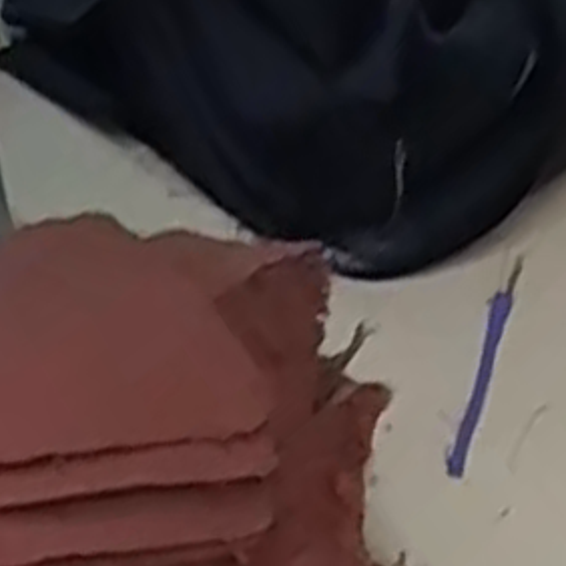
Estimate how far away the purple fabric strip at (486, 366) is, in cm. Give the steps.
Opposite edges: (517, 256), (455, 477)
True size ~ 7.3 cm
Apparent size = sqrt((517 - 455)**2 + (477 - 256)**2) = 230 px
Focal length ~ 1340 px
Depth = focal length * true size / apparent size = 1340 * 7.3 / 230 = 42.5 cm
